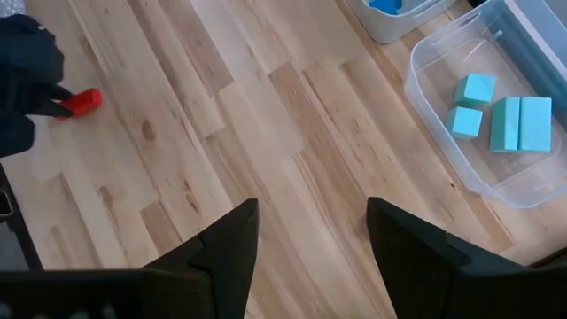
Input: longest dimension the blue block at (505, 125)
Output: around 0.064 meters
Input: Depth to the blue block at (505, 125), please.
Output: around 0.326 meters
